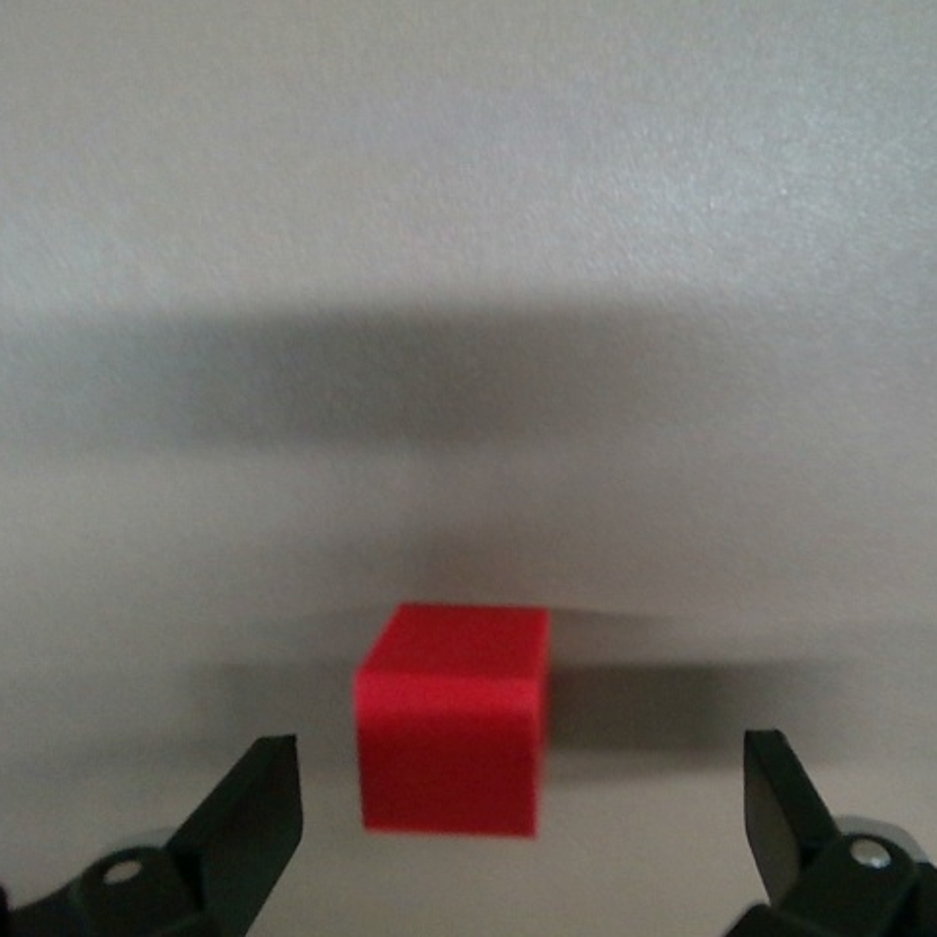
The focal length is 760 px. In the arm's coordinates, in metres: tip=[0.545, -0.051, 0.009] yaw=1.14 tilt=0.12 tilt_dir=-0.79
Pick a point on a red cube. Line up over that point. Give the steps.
Red cube: at (453, 721)
Going straight down, the gripper lands at: (523, 746)
Offset right in the image ≈ -0.012 m
Offset up in the image ≈ 0.016 m
Image right, in the arm's axes = (cos(yaw), sin(yaw)) = (cos(1.14), sin(1.14)) = (0.418, 0.909)
Image up, in the arm's axes = (-sin(yaw), cos(yaw)) = (-0.909, 0.418)
Move = offset right · image right + offset up · image up = -0.012 · (0.418, 0.909) + 0.016 · (-0.909, 0.418) = (-0.020, -0.004) m
Target = tip + move = (0.545, -0.051) + (-0.020, -0.004) = (0.525, -0.055) m
Distance to move = √((-0.020)² + (-0.004)²) = 0.02040 m
Lined up before the move (within 0.02 m)? 0.02040 ≥ 0.02, so no
